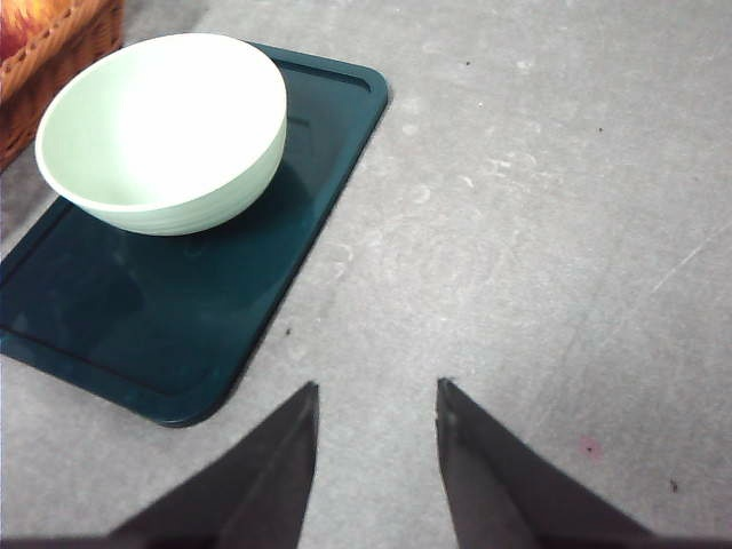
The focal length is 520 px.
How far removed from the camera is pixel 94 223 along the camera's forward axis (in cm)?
31.5

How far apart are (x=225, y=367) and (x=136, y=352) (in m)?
0.050

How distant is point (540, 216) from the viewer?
305mm

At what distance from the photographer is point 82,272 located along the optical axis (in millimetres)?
297

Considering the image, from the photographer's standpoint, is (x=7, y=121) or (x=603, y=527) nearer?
(x=603, y=527)

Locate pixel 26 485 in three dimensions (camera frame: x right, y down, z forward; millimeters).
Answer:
(-163, 99, 241)

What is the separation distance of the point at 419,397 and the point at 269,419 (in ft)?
0.526

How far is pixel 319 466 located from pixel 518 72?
295 millimetres

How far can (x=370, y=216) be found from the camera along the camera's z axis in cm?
31.1

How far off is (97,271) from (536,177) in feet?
0.871

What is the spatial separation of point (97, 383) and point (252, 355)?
0.075 meters

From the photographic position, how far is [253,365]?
0.267 metres

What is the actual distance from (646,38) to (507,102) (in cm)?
12.5

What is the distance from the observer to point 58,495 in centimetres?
23.9

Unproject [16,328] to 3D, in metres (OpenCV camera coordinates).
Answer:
(-0.193, 0.030, 0.279)

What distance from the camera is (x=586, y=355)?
0.260m

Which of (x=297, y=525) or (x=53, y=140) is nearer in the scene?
(x=297, y=525)

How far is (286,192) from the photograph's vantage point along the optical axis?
32.0 centimetres

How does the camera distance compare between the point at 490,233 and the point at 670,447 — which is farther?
the point at 490,233

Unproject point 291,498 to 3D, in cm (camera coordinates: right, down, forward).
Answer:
(-1.5, 4.1, 9.4)

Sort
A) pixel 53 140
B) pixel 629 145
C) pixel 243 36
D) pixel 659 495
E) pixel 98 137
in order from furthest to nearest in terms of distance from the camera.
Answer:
1. pixel 243 36
2. pixel 629 145
3. pixel 98 137
4. pixel 53 140
5. pixel 659 495

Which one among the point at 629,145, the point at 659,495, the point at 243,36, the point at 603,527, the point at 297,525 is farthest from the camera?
the point at 243,36

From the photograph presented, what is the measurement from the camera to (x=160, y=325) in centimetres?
27.7
